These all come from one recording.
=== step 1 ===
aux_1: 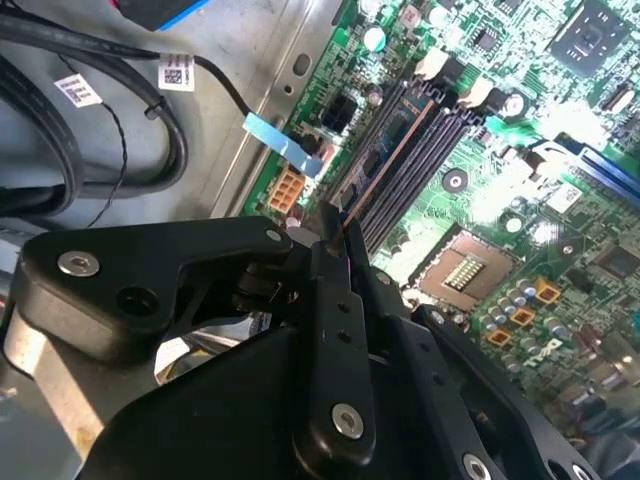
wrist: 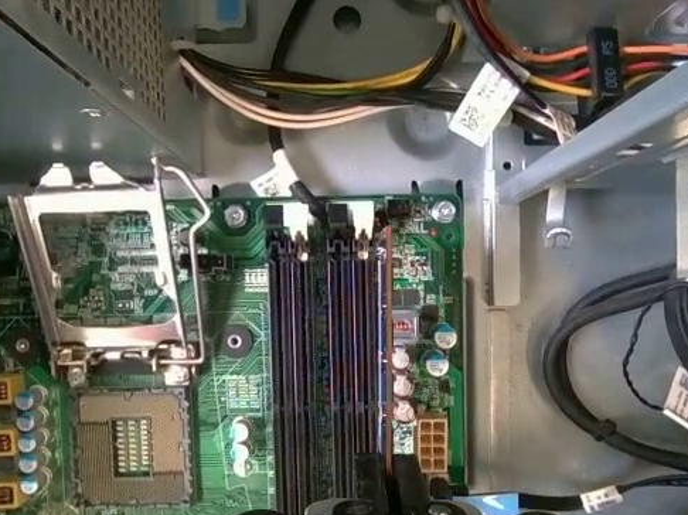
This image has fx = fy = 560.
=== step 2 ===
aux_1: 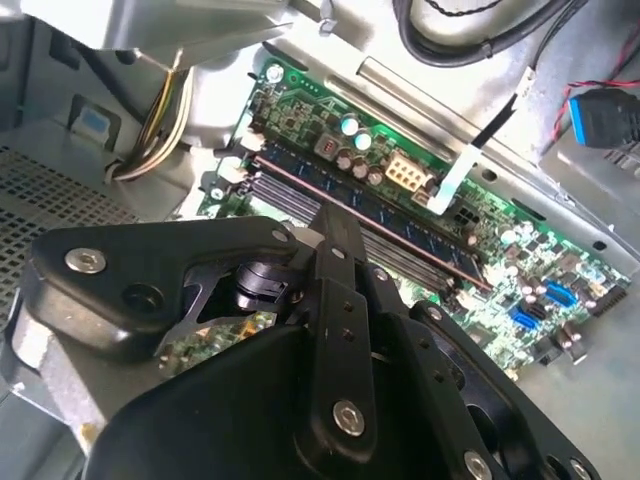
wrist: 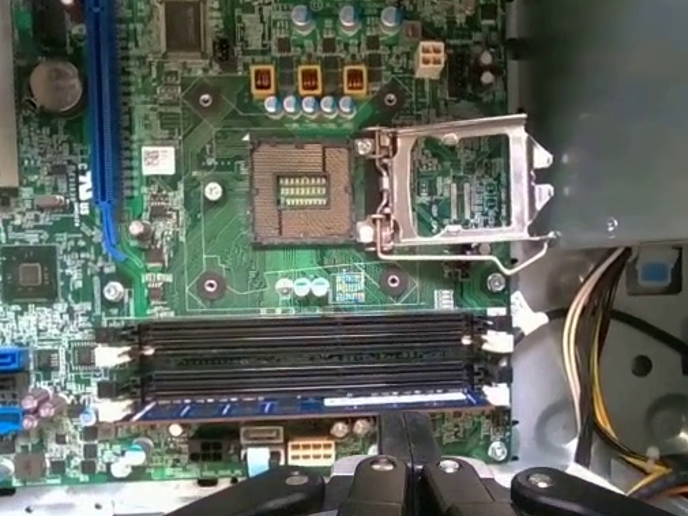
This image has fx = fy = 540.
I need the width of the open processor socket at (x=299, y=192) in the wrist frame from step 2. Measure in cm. 4.0
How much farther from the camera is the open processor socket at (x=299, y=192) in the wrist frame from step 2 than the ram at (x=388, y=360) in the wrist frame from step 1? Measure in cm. 3.0
